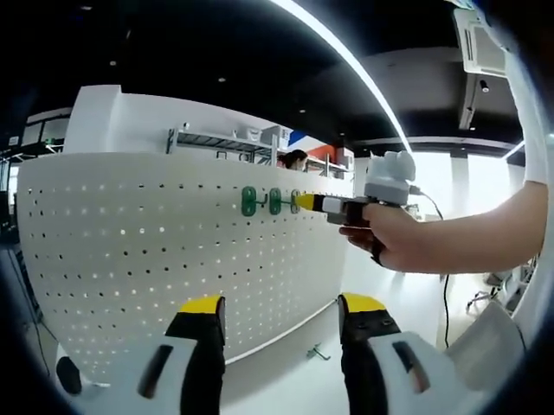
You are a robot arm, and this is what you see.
which one is more distant point 150,231 or point 293,354
[A] point 293,354
[B] point 150,231

[A]

I'm trying to tell which is farther from the camera, point 259,211 or point 142,264.
[A] point 259,211
[B] point 142,264

[A]

How far is point 398,120 from me, looking through this camera?
[A] 1.478 meters
[B] 2.721 meters

[B]

which is nearer, point 406,220 or point 375,117
[A] point 406,220
[B] point 375,117

[A]

Judging from the image, how far is point 406,220 from point 259,211?
[A] 0.212 meters
[B] 0.068 meters
[C] 0.146 meters
[D] 0.100 meters

[A]

What is the true 3D distance from point 142,264 to point 150,231?
[A] 0.022 meters
[B] 0.005 meters
[C] 0.044 meters
[D] 0.011 meters

[C]

Could you work out the distance between point 398,120 and point 293,354?
[A] 6.629 meters
[B] 1.399 meters
[C] 3.947 meters
[D] 2.350 meters

[C]

